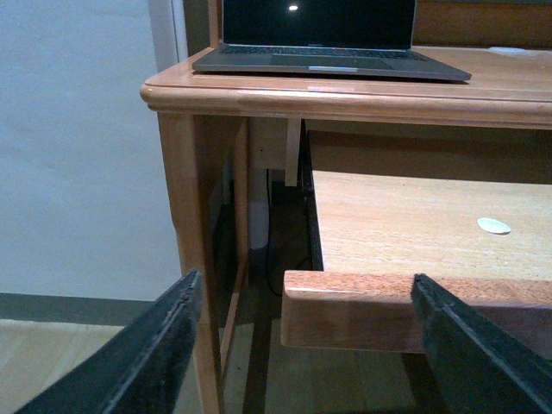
Am I to the right of the small white disc at (493, 226), meaning I should slide left? Yes or no?

no

How far does the hand have to reach forward to get level with the small white disc at (493, 226)?

154 mm

